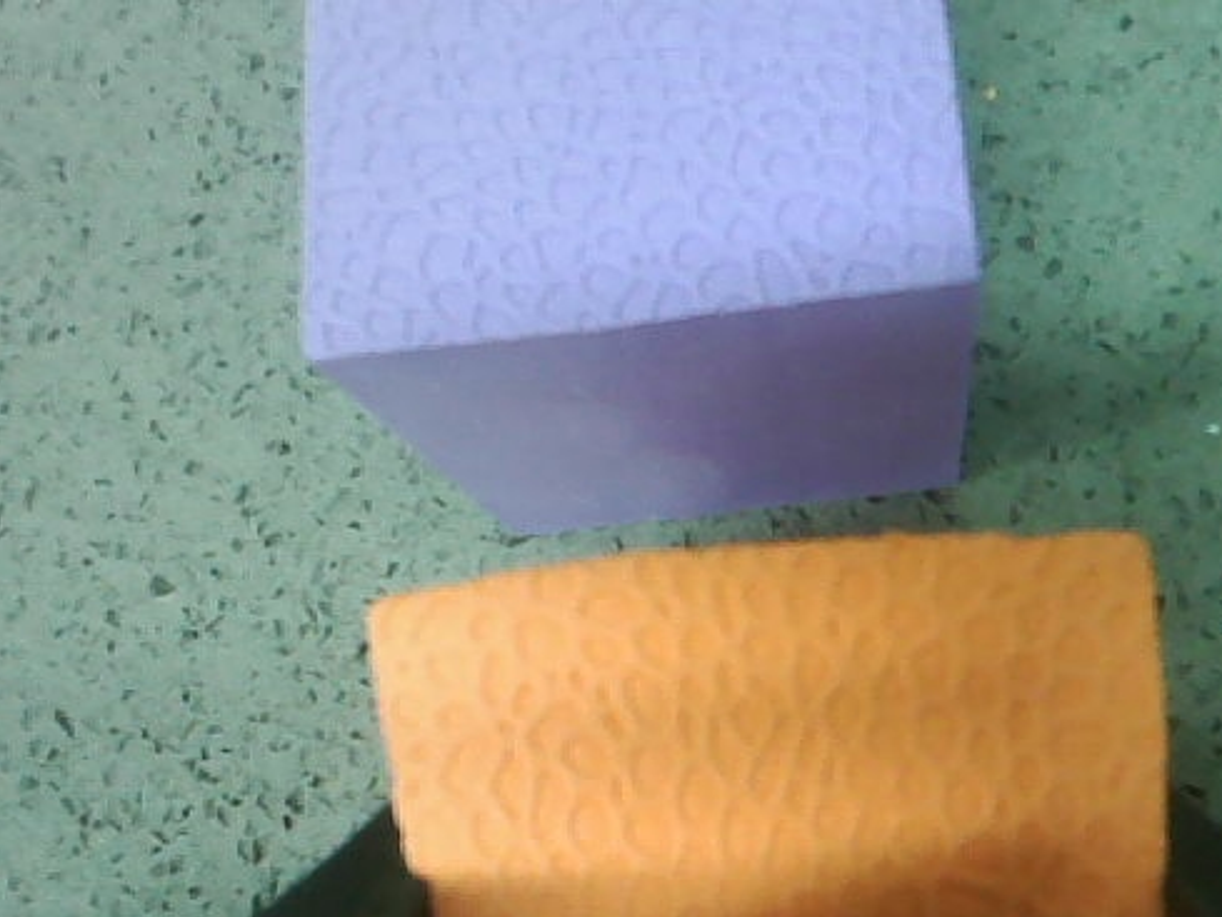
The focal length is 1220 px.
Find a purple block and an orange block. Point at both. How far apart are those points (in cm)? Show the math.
Purple block: at (643, 256), depth ≈ 10.8 cm
Orange block: at (783, 830), depth ≈ 8.8 cm
Difference in the image plane ≈ 4.8 cm
Depth difference = 10.8 − 8.8 = 2.0 cm
Total distance = √(difference in the image plane² + depth difference²) = √(4.8² + 2.0²) = 5.2 cm
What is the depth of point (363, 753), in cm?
16.0
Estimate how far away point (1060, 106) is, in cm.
17.2
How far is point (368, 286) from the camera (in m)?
0.110
